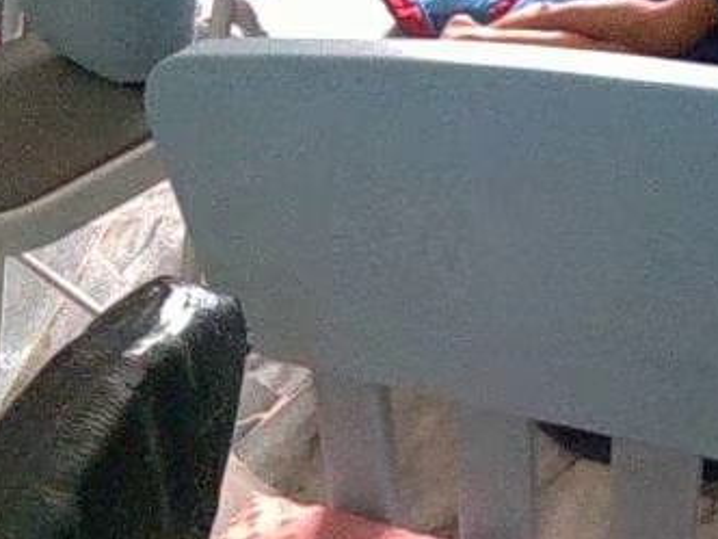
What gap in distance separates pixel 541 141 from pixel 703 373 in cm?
13.0

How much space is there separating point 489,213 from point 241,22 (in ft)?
1.702

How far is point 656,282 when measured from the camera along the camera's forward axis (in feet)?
1.228

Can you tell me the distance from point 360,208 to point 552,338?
11.3 cm

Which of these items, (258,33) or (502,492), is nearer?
(502,492)

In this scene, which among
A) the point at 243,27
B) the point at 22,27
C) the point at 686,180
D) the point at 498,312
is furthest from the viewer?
the point at 22,27

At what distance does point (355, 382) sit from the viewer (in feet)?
1.659

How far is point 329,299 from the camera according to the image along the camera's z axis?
476mm

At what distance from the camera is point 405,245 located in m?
0.433

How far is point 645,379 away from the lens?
0.402m

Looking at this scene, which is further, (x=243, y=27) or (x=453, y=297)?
(x=243, y=27)

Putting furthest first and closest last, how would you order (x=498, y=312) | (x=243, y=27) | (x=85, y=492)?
(x=243, y=27)
(x=498, y=312)
(x=85, y=492)

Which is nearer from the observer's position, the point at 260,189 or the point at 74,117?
the point at 260,189

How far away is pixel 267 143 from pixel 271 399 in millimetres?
686

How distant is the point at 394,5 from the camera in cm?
163.3

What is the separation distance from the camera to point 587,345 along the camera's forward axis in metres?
0.409

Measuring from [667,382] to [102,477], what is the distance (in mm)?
368

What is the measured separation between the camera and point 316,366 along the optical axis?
1.663ft

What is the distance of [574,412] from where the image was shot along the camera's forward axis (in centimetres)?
43.3

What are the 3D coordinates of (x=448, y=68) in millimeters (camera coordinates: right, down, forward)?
(39, -86, 376)

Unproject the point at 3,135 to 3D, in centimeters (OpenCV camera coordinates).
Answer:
(-34.0, -13.0, 89.7)

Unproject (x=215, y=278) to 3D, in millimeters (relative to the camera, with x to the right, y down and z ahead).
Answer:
(-80, 5, 513)

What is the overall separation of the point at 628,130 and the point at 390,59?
110 millimetres
